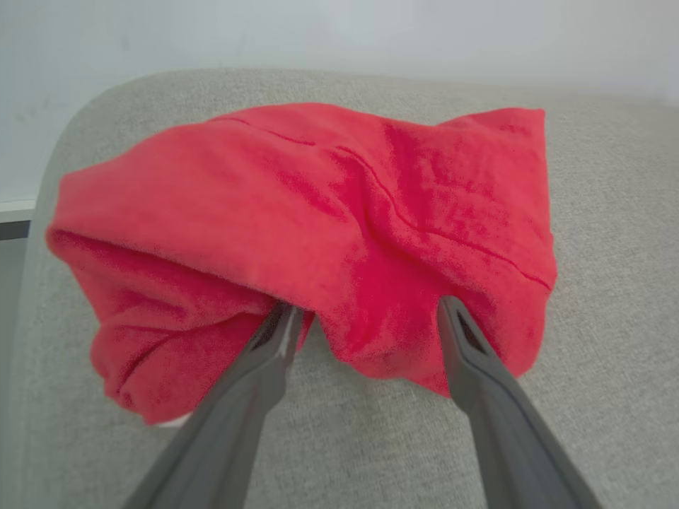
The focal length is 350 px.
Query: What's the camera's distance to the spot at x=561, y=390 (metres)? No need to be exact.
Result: 0.14
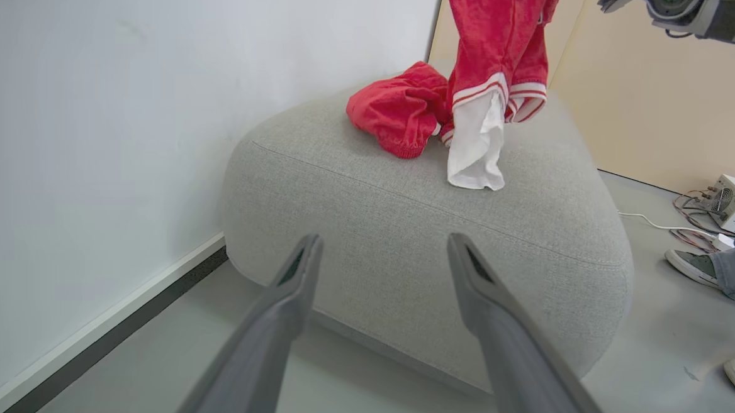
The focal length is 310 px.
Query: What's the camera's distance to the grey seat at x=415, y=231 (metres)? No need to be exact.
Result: 0.35
